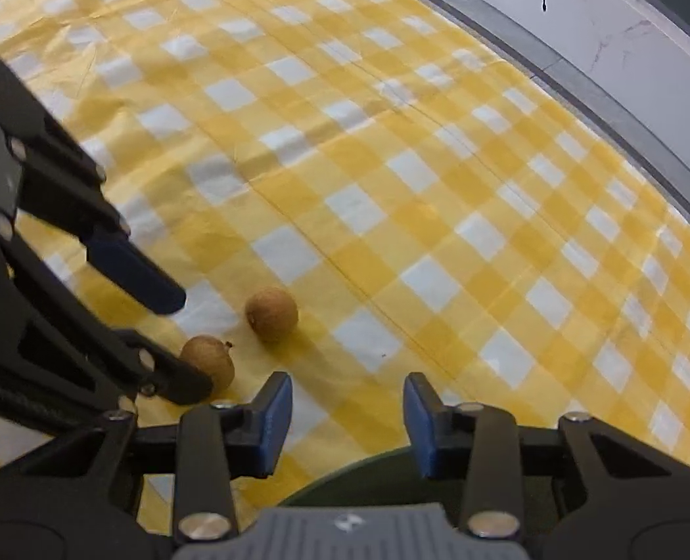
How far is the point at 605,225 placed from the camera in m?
0.35

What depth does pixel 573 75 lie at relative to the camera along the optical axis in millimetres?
1353

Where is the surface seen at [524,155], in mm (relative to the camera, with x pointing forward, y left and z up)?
(369, -144, 100)

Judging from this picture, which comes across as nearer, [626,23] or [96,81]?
[96,81]

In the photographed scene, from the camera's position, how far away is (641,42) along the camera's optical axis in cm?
118.0

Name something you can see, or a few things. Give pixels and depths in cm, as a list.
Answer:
- green bowl [357, 478]: 13.8 cm
- white TV counter [587, 2]: 122.0 cm

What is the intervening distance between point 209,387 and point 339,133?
201mm

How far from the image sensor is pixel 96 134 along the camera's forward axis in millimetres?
270

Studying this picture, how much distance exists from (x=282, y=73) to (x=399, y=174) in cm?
12.1

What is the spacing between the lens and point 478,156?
34.9 cm

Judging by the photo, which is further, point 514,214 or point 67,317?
point 514,214

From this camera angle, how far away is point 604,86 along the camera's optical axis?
1351 mm

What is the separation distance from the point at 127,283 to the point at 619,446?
180mm

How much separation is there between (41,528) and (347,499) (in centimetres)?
10.5

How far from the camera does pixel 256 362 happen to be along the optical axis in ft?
0.76

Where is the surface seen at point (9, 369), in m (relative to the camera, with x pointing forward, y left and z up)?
(0.088, 0.073, -0.020)

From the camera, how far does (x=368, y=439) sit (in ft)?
0.74

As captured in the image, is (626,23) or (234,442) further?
(626,23)
